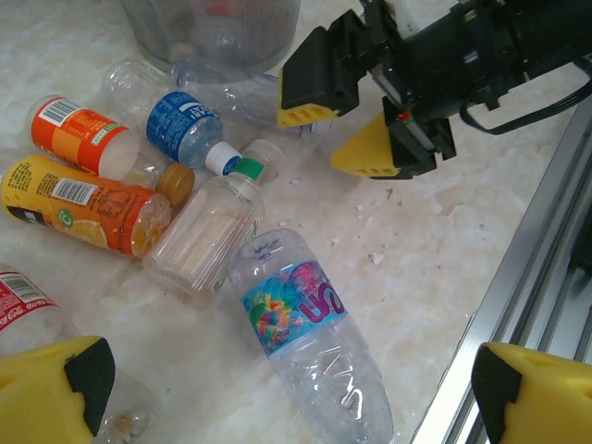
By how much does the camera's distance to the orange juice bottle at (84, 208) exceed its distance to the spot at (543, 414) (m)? 0.222
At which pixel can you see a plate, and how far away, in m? no plate visible
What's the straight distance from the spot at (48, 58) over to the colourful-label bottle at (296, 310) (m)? 0.452
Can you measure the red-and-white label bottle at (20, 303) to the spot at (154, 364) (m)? 0.107
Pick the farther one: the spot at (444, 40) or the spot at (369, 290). spot at (369, 290)
